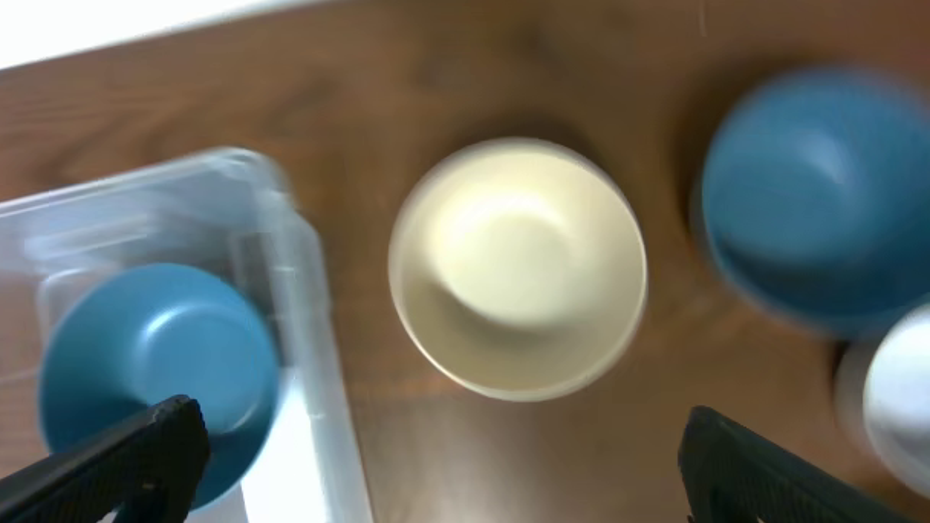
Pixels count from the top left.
**Question:** Give me the side offset to the dark blue bowl at (x=816, y=173), measured from the fingertips.
**Answer:** right by 29.3 centimeters

**Question:** The dark blue bowl at (x=816, y=173) — depth?
**Answer:** 38.1 centimeters

